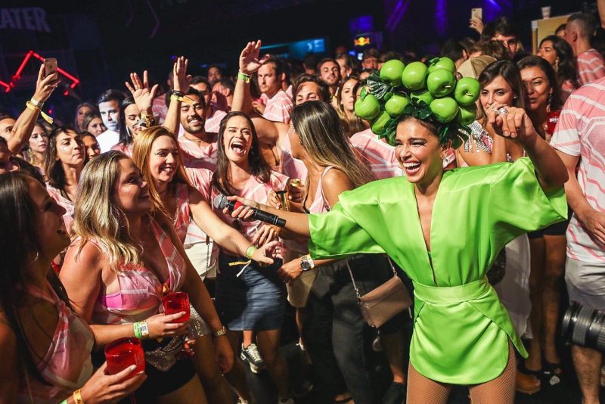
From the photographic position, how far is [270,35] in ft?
50.3

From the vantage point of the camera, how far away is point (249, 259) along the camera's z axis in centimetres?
337

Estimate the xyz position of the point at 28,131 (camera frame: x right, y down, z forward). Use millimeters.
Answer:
(-2152, -555, 4332)

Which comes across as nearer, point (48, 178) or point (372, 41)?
point (48, 178)

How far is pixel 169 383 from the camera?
8.34 feet

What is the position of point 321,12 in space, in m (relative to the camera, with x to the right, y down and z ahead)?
(0.49, -5.01, 14.59)

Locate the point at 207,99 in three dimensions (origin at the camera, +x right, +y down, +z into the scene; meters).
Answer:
(-1.10, -1.18, 6.37)

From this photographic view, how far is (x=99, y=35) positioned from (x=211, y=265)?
14438mm

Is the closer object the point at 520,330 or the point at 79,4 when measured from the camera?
the point at 520,330

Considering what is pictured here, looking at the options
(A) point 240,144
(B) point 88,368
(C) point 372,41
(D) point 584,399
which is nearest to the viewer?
(B) point 88,368

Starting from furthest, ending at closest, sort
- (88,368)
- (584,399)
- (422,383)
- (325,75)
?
(325,75), (584,399), (422,383), (88,368)

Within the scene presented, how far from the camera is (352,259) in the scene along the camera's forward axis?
3275 millimetres

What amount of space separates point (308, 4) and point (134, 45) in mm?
5370

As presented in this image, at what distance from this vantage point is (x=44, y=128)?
593 cm

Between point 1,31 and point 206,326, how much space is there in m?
15.0

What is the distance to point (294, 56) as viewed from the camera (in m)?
16.3

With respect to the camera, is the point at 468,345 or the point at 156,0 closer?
the point at 468,345

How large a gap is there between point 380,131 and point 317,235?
59 centimetres

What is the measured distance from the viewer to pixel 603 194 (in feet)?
9.66

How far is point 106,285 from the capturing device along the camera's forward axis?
2428 millimetres

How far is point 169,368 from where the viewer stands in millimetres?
2551

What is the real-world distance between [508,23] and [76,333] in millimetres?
5730

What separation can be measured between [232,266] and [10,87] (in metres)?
13.2
